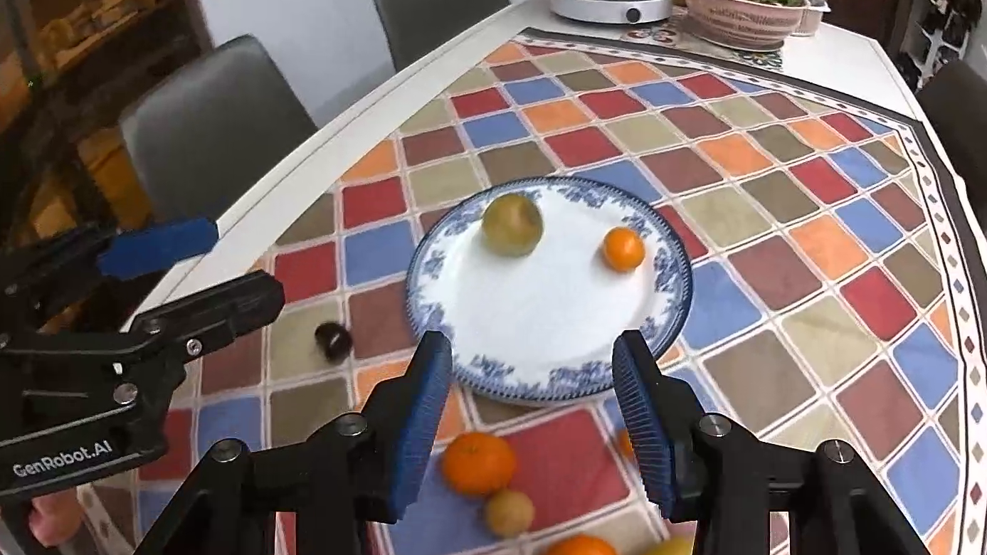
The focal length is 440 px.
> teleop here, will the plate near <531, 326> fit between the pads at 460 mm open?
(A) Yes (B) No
A
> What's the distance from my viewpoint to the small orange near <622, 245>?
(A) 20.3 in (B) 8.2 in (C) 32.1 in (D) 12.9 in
D
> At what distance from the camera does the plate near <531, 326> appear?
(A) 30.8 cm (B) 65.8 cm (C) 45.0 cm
A
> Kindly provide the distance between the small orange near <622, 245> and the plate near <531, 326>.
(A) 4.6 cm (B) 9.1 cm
B
